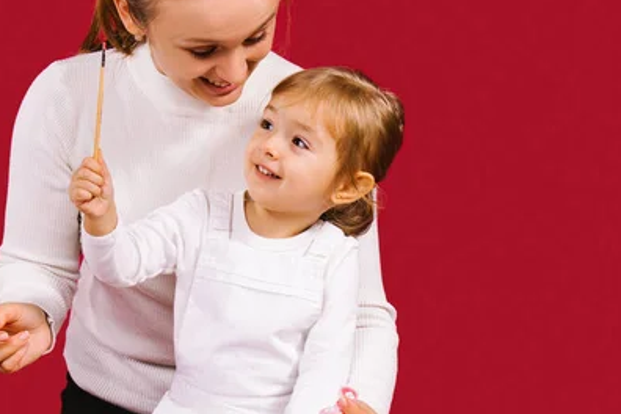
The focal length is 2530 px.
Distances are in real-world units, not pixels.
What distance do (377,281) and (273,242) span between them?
13.7 inches

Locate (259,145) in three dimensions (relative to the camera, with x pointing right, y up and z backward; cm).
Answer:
(-9, 10, -426)

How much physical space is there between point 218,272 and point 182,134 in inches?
16.5

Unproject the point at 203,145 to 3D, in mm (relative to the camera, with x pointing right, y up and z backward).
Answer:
(-196, 113, -4610)

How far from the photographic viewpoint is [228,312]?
4.24 meters

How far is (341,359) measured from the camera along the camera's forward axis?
4.21m

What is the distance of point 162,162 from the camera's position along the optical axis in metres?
4.61

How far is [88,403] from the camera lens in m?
4.81

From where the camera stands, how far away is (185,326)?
4.31 meters

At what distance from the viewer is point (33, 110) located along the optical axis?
15.1 ft

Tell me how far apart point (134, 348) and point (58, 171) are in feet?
1.19

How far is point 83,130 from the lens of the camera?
4601 mm

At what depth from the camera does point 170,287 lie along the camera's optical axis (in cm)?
461

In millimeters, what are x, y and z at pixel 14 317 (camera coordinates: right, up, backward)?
(-500, -187, -4275)

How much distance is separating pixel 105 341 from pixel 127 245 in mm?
518

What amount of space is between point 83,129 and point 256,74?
1.09ft

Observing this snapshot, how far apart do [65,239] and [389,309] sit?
61 cm

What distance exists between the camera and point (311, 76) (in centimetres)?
430
